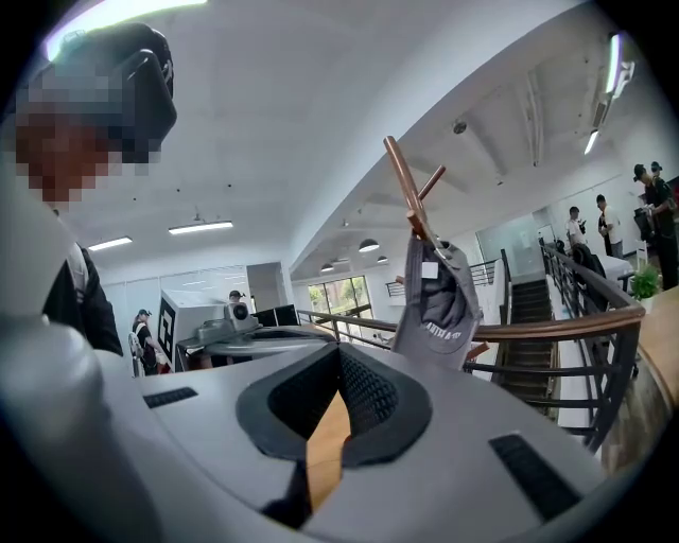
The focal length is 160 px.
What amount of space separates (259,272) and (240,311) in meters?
4.098

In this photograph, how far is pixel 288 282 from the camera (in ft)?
12.483

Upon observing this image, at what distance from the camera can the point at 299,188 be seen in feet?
8.703

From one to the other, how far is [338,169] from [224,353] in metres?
1.715

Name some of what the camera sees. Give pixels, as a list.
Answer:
- wooden handrail (574, 322)

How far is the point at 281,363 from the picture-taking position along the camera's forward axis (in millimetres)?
75

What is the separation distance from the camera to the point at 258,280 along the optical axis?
375.6 cm

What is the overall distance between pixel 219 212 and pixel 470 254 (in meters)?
7.340

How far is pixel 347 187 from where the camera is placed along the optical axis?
1.339m

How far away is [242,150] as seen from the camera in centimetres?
193.6

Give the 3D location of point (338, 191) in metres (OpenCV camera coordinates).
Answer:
(-0.016, -0.750, 1.476)

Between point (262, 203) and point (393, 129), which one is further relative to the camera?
point (262, 203)

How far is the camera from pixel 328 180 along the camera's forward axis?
1688 mm

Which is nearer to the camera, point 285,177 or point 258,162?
point 258,162

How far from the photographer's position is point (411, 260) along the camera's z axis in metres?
0.289

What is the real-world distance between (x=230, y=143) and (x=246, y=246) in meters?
2.314

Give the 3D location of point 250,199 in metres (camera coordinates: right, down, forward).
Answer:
(-1.941, -1.480, 3.059)

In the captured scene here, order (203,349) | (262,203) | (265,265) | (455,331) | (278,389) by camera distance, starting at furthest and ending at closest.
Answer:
1. (265,265)
2. (262,203)
3. (455,331)
4. (203,349)
5. (278,389)
